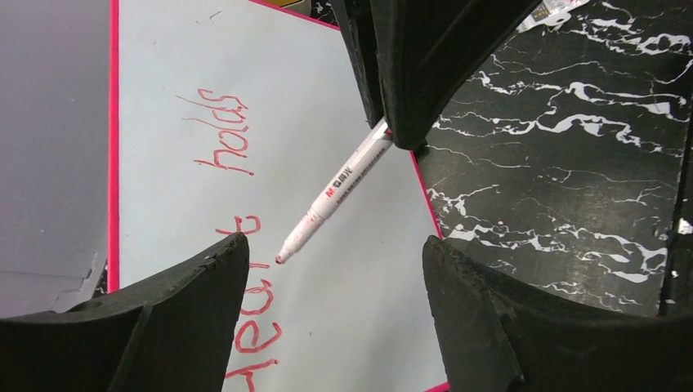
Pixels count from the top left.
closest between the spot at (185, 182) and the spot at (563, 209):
spot at (185, 182)
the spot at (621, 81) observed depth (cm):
38.0
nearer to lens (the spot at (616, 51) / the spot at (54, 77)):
spot at (616, 51)
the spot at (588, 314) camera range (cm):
6.7
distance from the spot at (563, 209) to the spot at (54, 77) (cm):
66.4
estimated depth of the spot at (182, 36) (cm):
31.3
